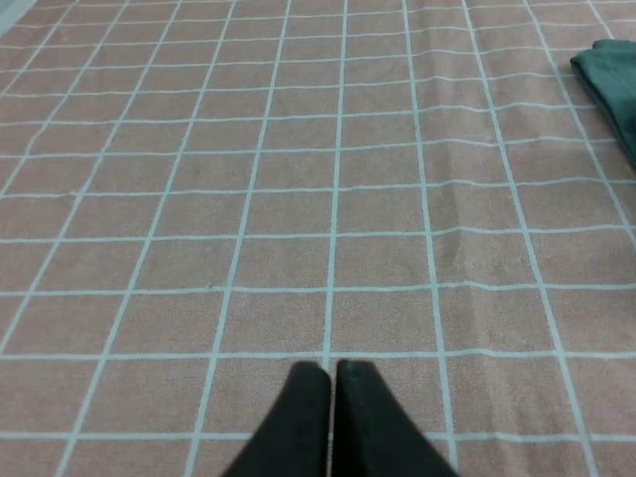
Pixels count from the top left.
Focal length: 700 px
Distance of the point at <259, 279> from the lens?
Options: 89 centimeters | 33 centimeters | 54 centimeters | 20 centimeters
33 centimeters
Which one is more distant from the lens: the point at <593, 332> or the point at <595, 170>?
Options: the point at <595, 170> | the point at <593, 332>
the point at <595, 170>
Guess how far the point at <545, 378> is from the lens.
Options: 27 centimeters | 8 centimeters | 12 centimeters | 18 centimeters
27 centimeters
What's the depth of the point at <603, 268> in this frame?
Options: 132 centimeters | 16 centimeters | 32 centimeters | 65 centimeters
32 centimeters
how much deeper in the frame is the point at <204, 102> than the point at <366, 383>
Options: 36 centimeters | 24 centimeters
36 centimeters
